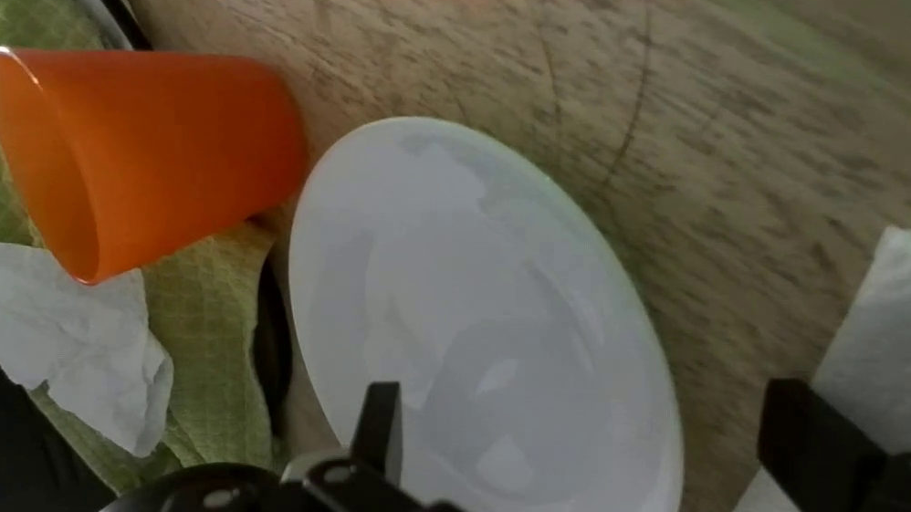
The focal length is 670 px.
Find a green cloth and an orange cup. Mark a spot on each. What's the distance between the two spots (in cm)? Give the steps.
Green cloth: at (202, 282), depth ≈ 30.5 cm
Orange cup: at (153, 138), depth ≈ 20.5 cm
Offset across the image ≈ 4.4 cm
Depth offset = 30.5 - 20.5 = 10.0 cm
Distance = sqrt(offset across the image^2 + depth offset^2) = sqrt(4.4^2 + 10.0^2) = 10.9 cm
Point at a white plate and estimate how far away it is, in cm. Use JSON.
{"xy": [465, 297], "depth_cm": 21.3}
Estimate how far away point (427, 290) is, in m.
0.224
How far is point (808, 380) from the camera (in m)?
0.154
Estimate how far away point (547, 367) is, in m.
0.200
